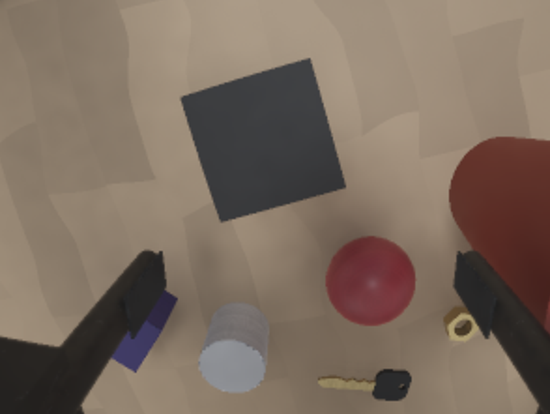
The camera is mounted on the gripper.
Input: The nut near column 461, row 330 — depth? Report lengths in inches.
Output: 8.8
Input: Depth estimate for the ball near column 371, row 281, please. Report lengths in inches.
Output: 7.1
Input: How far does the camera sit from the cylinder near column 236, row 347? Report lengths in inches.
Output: 7.6
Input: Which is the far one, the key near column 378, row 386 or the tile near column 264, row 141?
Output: key
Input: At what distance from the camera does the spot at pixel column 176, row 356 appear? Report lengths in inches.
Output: 9.4
